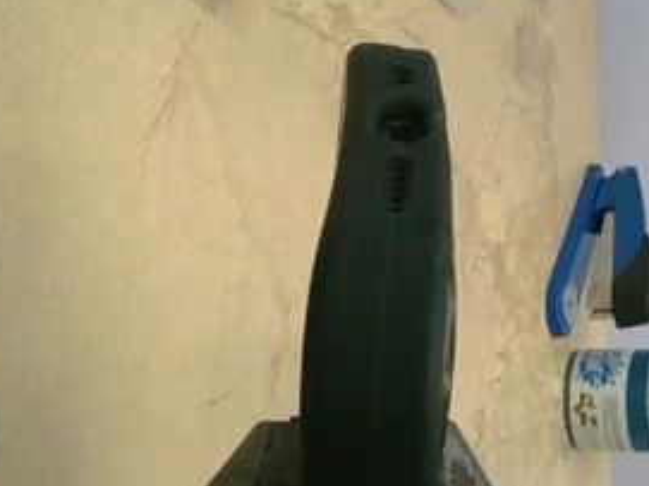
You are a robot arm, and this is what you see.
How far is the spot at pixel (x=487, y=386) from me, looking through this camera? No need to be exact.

20in, roughly.

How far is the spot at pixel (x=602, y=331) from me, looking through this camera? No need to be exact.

27in, roughly.

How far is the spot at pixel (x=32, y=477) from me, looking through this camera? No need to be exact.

10in, roughly.

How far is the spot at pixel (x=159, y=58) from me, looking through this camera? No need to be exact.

12in, roughly.

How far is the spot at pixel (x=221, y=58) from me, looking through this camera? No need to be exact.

13in, roughly.

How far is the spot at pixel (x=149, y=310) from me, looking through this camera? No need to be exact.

11in, roughly.

